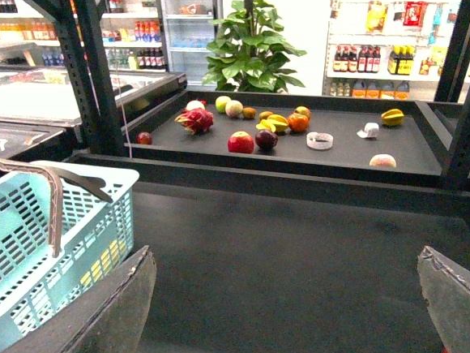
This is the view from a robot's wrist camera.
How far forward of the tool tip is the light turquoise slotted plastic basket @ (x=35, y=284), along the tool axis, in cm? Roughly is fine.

About 21cm.

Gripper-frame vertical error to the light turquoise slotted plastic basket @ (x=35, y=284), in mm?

Move the gripper 251mm down.

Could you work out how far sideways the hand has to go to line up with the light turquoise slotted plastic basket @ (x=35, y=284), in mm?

289mm left or so.

